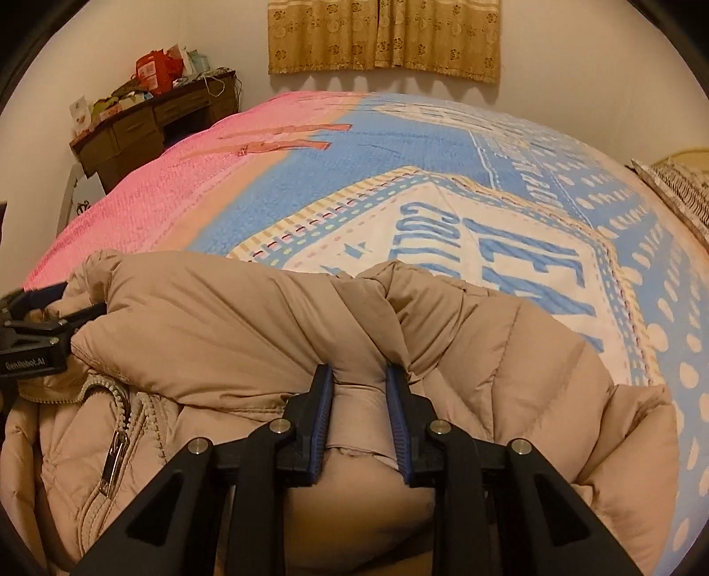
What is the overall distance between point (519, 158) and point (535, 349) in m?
0.39

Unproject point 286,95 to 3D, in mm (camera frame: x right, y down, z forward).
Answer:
(-255, -751, 747)

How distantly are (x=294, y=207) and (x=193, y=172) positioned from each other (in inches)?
8.73

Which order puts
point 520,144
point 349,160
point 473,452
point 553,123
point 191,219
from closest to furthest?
1. point 473,452
2. point 191,219
3. point 349,160
4. point 520,144
5. point 553,123

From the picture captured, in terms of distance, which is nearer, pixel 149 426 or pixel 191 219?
pixel 149 426

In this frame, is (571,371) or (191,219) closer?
(571,371)

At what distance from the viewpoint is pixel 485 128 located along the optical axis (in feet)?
1.47

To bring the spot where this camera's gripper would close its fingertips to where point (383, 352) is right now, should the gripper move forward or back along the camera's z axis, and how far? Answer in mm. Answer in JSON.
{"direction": "back", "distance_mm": 24}

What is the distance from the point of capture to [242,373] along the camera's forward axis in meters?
0.11

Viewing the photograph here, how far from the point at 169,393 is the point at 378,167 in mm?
267

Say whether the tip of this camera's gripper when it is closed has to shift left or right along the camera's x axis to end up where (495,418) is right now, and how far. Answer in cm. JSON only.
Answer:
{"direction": "right", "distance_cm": 4.9}

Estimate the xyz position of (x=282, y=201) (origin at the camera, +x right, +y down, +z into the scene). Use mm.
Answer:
(-66, -91, 224)

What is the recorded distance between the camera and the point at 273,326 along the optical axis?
11.3 cm

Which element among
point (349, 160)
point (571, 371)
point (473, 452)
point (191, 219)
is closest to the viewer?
point (473, 452)

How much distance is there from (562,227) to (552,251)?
0.06 metres

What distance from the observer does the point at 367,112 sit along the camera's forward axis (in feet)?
1.61

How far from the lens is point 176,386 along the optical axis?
0.325 feet

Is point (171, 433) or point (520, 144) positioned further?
point (520, 144)

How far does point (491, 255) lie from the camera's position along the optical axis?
17.2cm

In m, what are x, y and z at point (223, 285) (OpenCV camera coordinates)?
(-0.063, -0.009, 0.118)

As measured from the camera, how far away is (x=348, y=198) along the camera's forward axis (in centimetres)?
22.0

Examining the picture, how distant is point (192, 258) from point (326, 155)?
0.763 feet

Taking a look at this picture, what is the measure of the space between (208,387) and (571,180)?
0.51 meters

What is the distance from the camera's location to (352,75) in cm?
127.1

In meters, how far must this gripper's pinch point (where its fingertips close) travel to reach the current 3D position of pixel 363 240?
0.10

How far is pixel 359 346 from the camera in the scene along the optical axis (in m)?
0.11

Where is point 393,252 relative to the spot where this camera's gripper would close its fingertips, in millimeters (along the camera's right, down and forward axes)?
(22, -70, 44)
